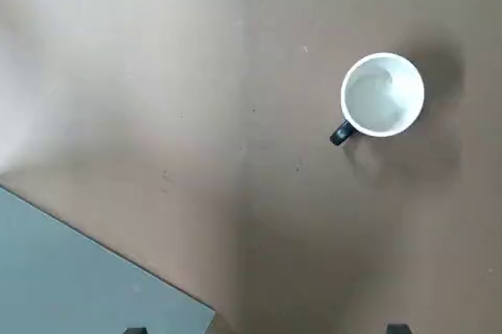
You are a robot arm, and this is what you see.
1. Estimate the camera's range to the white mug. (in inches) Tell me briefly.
Looks like 21 inches.
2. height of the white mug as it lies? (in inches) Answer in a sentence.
I'd say 3 inches.
